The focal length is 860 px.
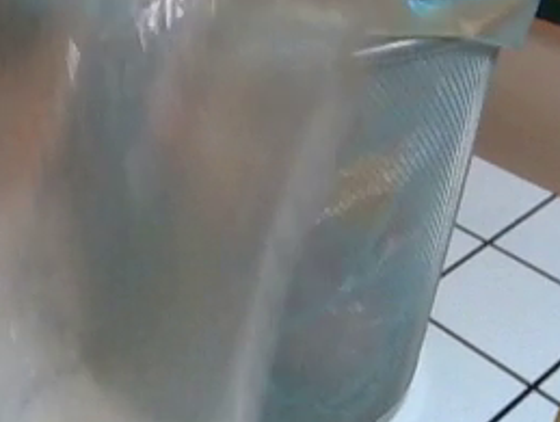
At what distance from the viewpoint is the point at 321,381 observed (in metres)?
0.469

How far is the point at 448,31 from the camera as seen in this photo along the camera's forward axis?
13.45 inches

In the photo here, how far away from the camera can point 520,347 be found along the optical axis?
1.999 feet

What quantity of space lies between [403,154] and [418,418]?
23.2 centimetres

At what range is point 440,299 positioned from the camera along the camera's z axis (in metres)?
0.640

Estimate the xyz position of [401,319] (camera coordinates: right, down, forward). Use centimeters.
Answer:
(6.0, 5.4, 46.4)

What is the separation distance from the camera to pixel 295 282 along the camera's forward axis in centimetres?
41.7

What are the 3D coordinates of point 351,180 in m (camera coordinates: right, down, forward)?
(0.030, -0.014, 0.378)

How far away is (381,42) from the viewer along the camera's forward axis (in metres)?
0.330

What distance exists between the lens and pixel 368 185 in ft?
1.260

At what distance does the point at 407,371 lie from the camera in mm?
514

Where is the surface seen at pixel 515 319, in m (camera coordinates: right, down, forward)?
(0.158, 0.072, 0.629)

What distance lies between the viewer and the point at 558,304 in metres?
0.644
